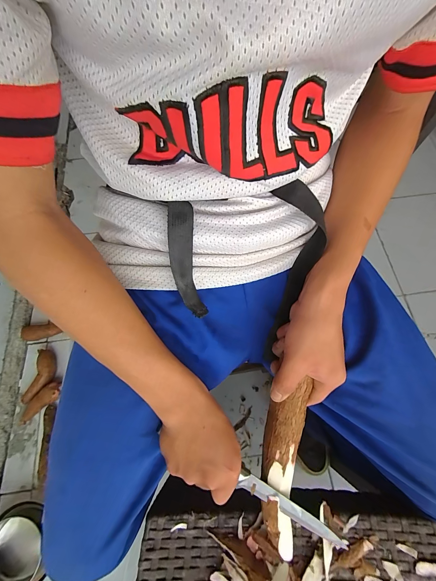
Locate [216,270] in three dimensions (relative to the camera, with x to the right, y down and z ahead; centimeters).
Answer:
(-0.2, -2.1, 27.3)

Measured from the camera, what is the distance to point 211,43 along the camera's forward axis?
131 mm

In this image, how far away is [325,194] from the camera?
285 millimetres

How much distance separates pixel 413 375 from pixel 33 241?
381 millimetres

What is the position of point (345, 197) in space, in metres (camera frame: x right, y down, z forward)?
(0.135, -0.099, 0.274)

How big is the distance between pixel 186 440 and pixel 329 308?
0.627 ft

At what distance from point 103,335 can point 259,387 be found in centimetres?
64.2

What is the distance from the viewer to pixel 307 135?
0.217 metres

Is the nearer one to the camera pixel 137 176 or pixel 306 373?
pixel 137 176

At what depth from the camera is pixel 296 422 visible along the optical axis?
275mm

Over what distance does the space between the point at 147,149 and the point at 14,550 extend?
94.1cm

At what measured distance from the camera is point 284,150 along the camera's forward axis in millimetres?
213

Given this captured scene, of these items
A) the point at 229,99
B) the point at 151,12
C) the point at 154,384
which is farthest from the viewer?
the point at 154,384

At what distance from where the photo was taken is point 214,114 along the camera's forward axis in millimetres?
162

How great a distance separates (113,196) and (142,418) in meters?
0.239

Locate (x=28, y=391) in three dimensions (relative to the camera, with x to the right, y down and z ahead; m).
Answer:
(-0.547, 0.294, 0.746)

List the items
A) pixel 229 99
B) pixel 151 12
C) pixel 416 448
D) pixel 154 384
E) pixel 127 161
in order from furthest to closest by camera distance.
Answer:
pixel 416 448
pixel 154 384
pixel 127 161
pixel 229 99
pixel 151 12

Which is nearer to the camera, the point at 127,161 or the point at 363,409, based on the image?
the point at 127,161

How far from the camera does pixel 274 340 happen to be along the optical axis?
31.3 centimetres

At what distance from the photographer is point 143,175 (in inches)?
8.69

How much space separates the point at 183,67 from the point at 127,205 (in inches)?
5.57

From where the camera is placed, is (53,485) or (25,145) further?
(53,485)

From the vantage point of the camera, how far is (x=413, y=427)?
0.271 meters
